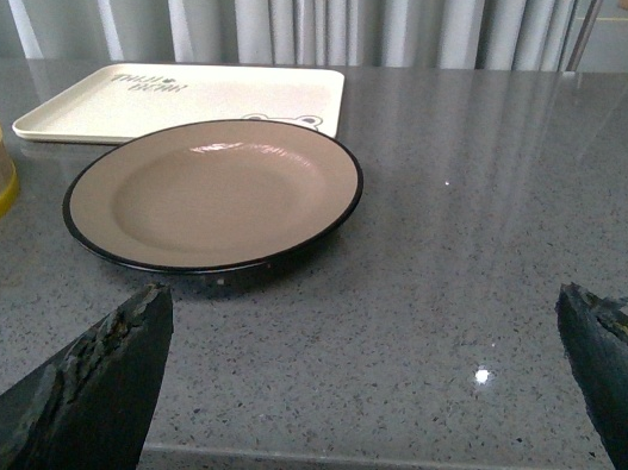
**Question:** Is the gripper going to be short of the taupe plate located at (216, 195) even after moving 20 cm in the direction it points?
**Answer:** Yes.

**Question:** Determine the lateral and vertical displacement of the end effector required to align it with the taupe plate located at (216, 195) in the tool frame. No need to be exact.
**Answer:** Left 4 in; down 5 in.

